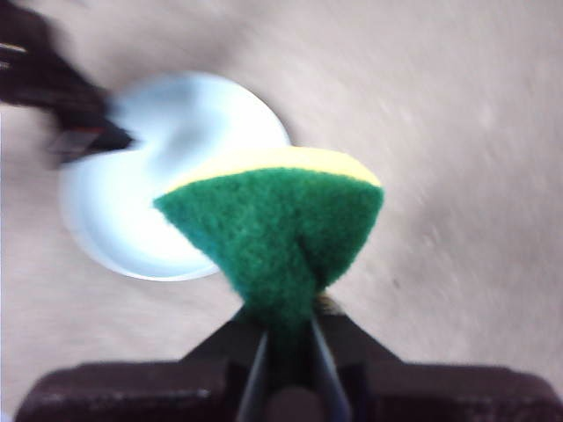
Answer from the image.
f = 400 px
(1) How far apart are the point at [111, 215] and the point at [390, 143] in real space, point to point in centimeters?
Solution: 26.9 cm
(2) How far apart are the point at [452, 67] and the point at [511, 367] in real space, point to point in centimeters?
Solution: 28.1 cm
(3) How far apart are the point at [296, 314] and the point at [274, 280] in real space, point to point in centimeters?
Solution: 1.1 cm
